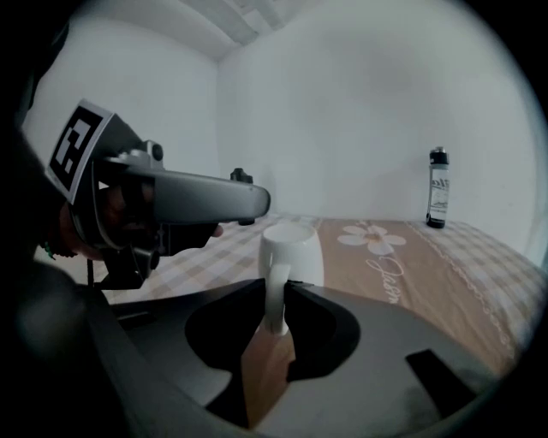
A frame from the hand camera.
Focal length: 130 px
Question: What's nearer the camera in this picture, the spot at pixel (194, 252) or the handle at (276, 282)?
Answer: The handle at (276, 282) is closest.

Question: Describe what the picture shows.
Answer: A fisheye view shows a gripper's dark jaws around the handle of a white mug, with another gripper-like device on the left, a checked and brown cloth with a white flower on it, and a bottle near a plain pale wall.

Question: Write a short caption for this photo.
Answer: A gripper holds a white mug by its handle over a cloth-covered table.

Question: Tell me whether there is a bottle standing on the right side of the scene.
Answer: Yes, a bottle with a dark cap stands on the right.

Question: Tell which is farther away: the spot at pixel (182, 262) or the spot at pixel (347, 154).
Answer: The spot at pixel (347, 154), by depth.

